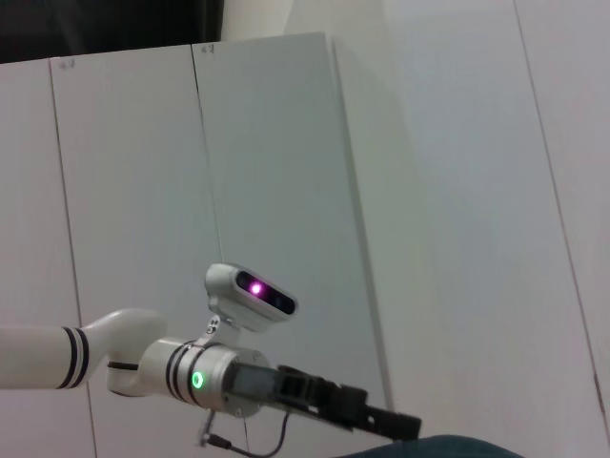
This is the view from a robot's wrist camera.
(1) Along the viewing direction, how far away is point (x=481, y=146) (meters)? Return JSON.
Solution: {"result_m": 0.78}
(2) Compute the norm of the vector from point (x=481, y=146) to point (x=201, y=109). Answer in meters. Return JSON.
Solution: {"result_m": 0.76}
(3) Estimate the real-world distance between point (x=204, y=213) and point (x=497, y=69). Answer in meters. Return JSON.
Solution: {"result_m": 0.77}
(4) Which is more close to camera, point (x=45, y=30) or point (x=112, y=99)? Return JSON.
Solution: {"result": "point (x=112, y=99)"}
(5) Who's farther from the camera here, point (x=204, y=213) or point (x=571, y=200)? Return JSON.
Solution: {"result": "point (x=204, y=213)"}
(6) From the camera's point of view, is point (x=497, y=69) or point (x=201, y=109) farther away? Return JSON.
Solution: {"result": "point (x=201, y=109)"}
